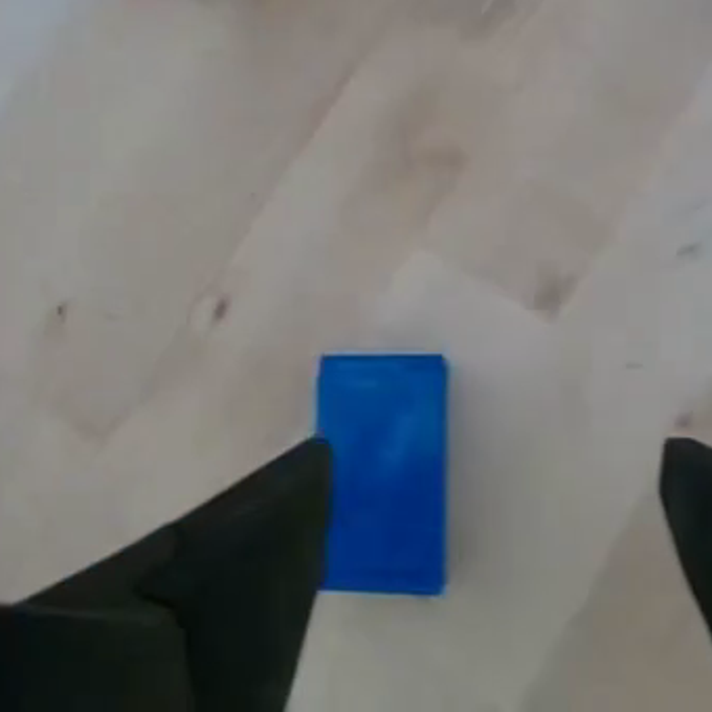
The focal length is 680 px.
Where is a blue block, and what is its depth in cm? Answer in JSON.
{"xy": [380, 472], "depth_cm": 17.3}
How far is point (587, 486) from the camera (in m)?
0.185
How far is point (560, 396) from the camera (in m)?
0.190
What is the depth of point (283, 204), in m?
0.207
